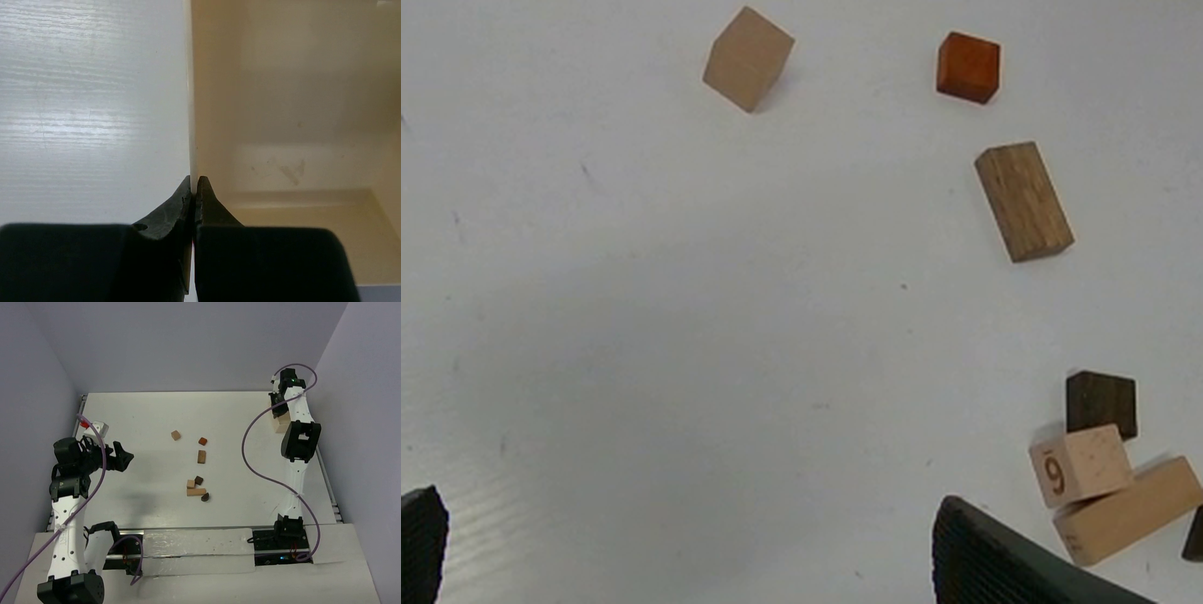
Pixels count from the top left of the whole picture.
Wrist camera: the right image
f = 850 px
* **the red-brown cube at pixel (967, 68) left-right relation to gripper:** Right.
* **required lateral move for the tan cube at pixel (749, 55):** Right.
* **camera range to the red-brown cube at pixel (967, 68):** 447 mm.
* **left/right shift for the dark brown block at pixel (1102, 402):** Right: 190 mm.
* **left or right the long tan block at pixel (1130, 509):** Right.
